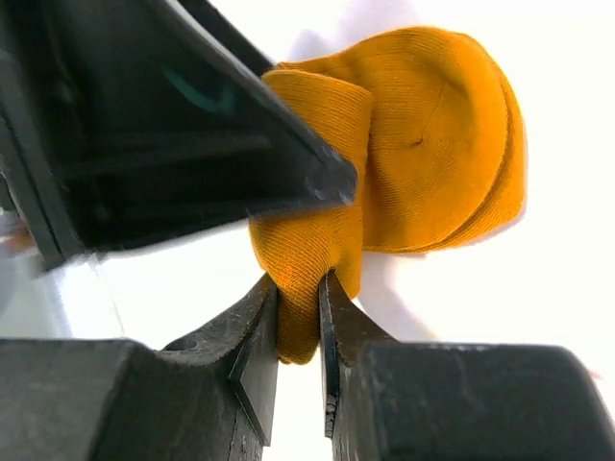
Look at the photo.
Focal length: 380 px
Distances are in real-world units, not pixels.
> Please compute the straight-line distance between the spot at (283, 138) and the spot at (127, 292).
roughly 24.0 centimetres
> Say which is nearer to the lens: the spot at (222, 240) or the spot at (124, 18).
The spot at (124, 18) is in front.
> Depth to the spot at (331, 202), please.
About 12.0 centimetres from the camera.
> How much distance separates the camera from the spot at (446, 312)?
The spot at (446, 312) sits about 14.6 centimetres away.
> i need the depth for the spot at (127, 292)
I'd say 28.9 centimetres.
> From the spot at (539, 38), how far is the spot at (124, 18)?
The distance is about 12.6 centimetres.
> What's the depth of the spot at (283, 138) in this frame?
10.5 centimetres or so.
